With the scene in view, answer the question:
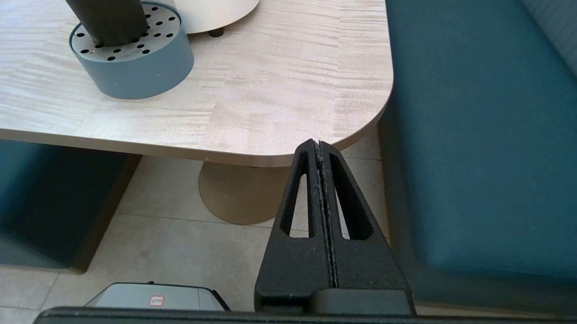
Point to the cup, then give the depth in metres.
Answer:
(107,17), 0.283 metres

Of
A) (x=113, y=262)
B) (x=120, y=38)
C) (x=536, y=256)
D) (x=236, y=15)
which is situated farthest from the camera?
(x=113, y=262)

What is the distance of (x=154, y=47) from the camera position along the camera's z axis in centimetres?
30.3

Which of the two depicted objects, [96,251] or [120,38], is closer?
[120,38]

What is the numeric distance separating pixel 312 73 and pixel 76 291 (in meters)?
1.009

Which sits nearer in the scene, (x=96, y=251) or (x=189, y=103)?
(x=189, y=103)

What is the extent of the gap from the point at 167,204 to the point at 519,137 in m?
1.046

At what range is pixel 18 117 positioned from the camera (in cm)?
31.6

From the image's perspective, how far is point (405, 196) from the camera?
0.631 metres

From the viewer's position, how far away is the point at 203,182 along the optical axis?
1091mm

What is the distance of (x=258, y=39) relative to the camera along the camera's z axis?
387 mm

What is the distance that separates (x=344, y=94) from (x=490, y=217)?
0.409 m

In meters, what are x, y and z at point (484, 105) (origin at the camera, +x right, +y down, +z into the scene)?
(0.461, -0.135, 0.681)

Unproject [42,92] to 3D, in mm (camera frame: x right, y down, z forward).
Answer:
(-290, -82, 338)

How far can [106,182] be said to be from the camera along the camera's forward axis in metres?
0.923

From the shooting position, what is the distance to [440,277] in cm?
56.3

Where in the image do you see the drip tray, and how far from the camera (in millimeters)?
[135, 67], 298 millimeters

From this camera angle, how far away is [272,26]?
40.3cm

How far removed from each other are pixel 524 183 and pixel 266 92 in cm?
55.3
